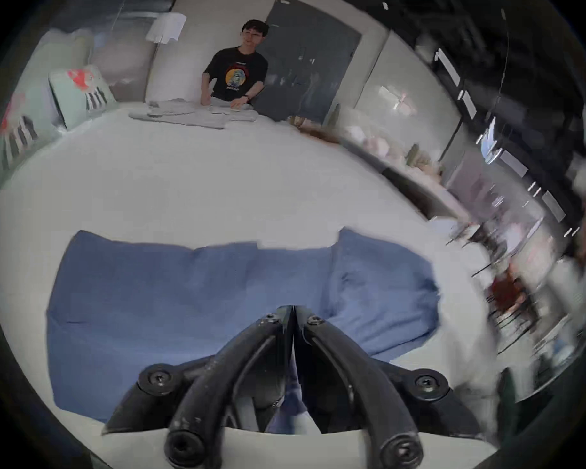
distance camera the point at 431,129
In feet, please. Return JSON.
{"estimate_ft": 10.3}
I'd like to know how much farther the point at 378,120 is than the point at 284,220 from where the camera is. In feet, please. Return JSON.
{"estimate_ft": 8.4}
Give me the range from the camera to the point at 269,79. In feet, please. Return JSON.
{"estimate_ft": 6.4}
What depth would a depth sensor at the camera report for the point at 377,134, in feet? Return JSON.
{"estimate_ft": 9.2}
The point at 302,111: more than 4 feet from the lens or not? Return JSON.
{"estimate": true}
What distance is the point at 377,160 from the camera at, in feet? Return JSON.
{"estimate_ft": 6.0}
